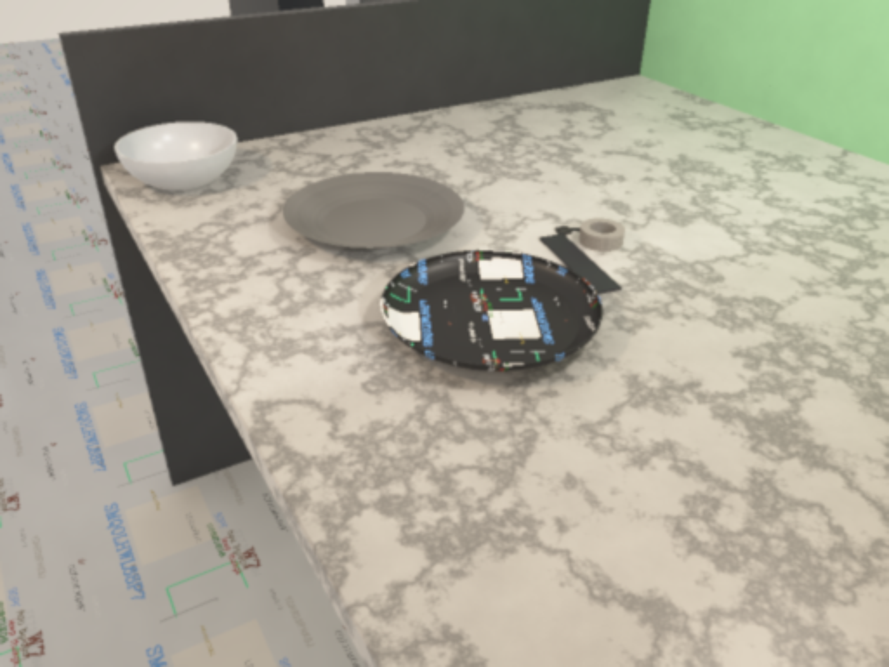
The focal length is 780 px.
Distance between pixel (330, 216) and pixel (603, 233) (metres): 0.342
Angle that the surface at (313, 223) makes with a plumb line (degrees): 69
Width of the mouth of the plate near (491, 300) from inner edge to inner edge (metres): 0.219
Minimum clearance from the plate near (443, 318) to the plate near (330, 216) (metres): 0.040
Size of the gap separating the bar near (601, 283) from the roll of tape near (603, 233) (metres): 0.010
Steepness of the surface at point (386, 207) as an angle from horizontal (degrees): 1
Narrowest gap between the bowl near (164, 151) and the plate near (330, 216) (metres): 0.118
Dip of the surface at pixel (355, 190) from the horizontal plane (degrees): 22
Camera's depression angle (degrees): 34
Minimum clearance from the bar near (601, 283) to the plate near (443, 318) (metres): 0.023
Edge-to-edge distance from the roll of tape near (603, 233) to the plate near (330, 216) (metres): 0.143
